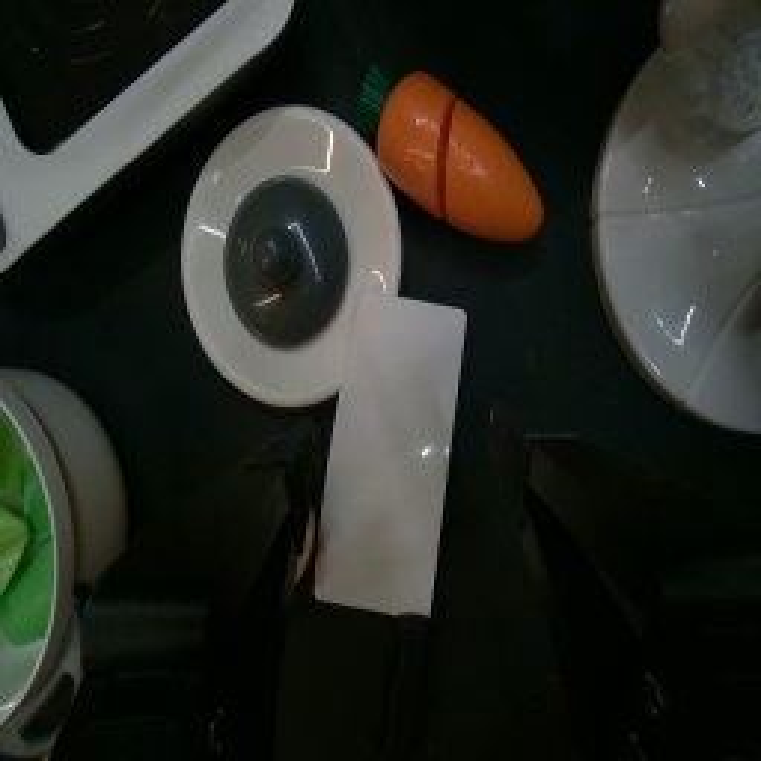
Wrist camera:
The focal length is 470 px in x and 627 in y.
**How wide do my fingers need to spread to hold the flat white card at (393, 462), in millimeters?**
approximately 52 millimeters

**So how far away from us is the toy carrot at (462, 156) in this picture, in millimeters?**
approximately 186 millimeters

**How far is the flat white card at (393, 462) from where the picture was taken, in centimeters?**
approximately 21.0 centimeters

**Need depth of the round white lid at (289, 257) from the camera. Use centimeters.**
approximately 20.3 centimeters

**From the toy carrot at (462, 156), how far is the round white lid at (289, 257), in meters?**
approximately 0.079 meters

